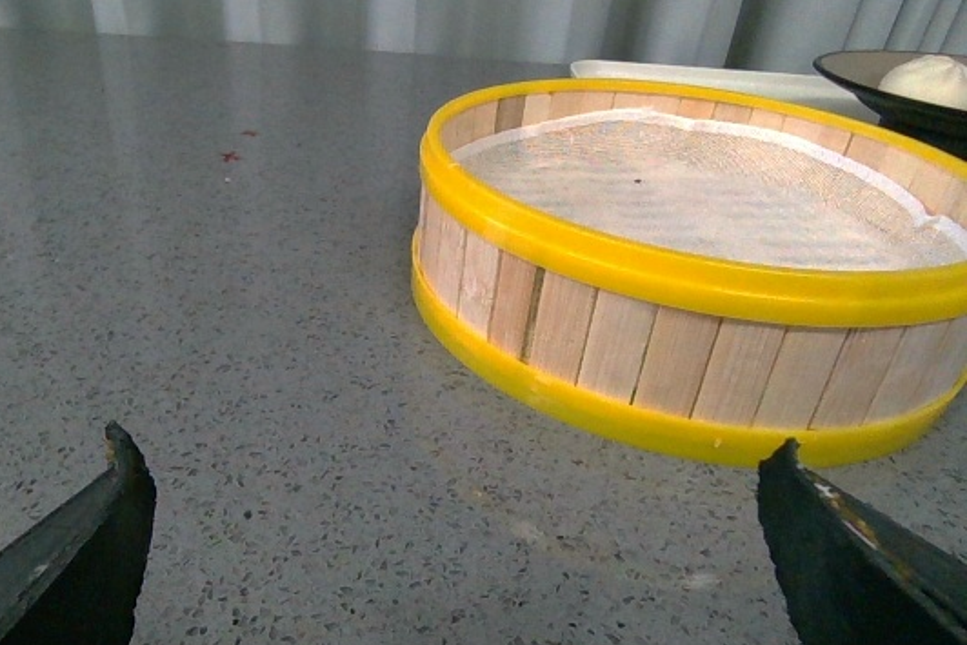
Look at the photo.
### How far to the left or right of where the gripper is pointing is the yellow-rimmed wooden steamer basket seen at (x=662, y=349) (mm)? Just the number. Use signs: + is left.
-71

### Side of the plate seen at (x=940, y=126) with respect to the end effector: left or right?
right

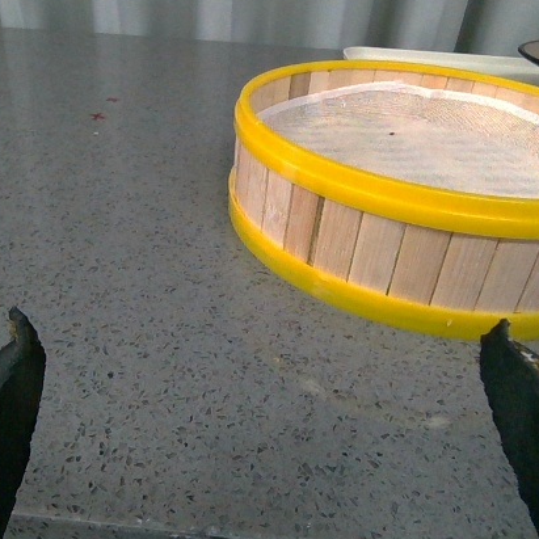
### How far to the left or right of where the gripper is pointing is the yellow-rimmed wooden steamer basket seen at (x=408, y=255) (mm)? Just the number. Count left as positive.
-70

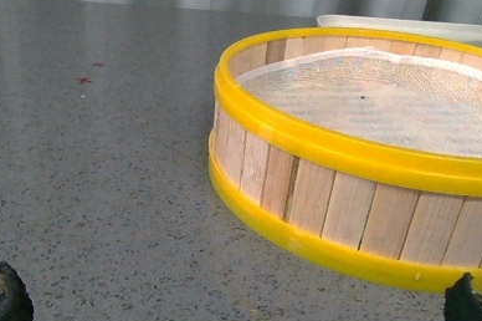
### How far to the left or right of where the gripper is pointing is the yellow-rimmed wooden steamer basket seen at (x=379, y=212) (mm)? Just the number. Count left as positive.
-71

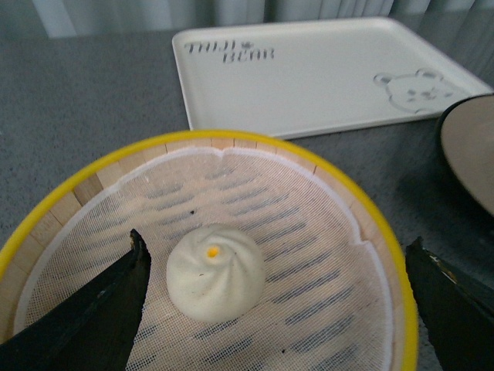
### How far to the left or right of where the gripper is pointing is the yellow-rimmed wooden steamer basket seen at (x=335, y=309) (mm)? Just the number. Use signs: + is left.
-42

